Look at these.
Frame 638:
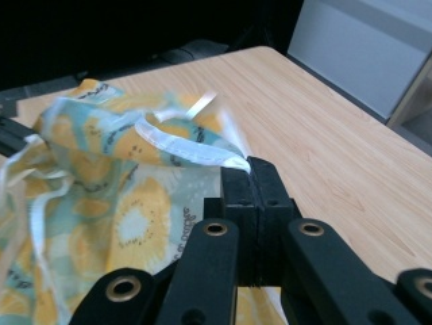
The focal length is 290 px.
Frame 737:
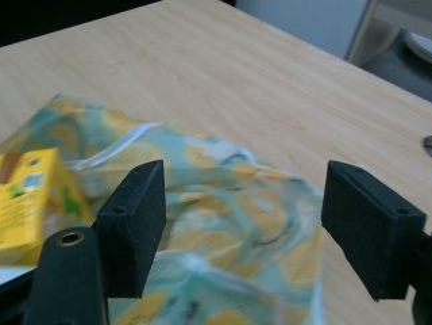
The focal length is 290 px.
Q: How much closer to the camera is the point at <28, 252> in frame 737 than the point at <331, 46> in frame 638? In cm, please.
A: 133 centimetres
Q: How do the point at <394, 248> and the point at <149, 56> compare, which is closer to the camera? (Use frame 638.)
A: the point at <394, 248>
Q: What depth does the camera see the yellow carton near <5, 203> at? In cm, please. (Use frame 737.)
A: around 15 centimetres
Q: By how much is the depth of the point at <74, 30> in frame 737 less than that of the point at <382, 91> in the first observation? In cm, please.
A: 89 centimetres
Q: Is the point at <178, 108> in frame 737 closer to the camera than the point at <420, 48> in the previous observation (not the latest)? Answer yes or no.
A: yes
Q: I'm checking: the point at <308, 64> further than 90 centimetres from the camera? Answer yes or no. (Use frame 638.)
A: yes
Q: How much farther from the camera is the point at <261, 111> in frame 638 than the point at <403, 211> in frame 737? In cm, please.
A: 42 centimetres
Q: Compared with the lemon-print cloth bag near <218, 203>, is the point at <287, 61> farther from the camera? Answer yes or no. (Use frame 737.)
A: yes
